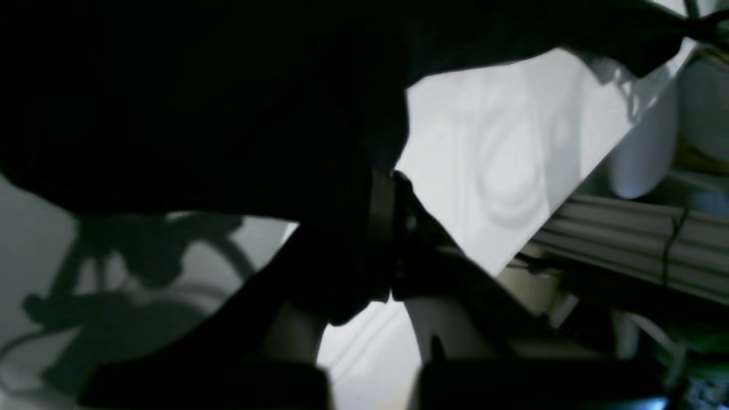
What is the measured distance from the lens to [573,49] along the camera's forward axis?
0.984ft

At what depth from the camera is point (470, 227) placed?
0.975 feet

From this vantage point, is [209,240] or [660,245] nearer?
[209,240]

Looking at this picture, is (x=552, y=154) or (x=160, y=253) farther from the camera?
(x=552, y=154)

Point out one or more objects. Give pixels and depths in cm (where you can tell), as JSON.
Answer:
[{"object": "table", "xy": [502, 154], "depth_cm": 29.5}, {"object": "shirt", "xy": [199, 102]}]

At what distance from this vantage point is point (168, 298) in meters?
0.189

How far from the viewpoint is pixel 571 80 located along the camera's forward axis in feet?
1.040

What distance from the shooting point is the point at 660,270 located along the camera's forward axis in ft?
1.007

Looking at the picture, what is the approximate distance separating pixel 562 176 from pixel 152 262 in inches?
15.46

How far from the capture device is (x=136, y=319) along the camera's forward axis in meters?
0.184

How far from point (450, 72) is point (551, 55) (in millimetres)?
128

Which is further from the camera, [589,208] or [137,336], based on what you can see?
[589,208]

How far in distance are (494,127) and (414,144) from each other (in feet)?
0.293

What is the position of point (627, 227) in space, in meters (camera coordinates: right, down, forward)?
(0.279, 0.021, 0.332)

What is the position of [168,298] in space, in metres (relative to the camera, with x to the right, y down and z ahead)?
(-0.124, 0.056, 0.190)

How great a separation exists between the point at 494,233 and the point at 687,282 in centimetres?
18.5

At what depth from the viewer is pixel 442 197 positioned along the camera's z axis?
272mm

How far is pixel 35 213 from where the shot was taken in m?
0.151
